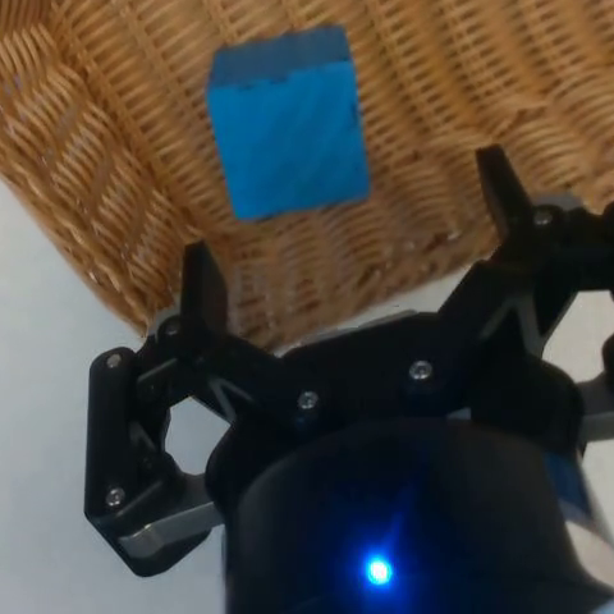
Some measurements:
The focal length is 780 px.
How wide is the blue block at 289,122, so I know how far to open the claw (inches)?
1.9 in
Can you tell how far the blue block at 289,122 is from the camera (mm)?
259 mm
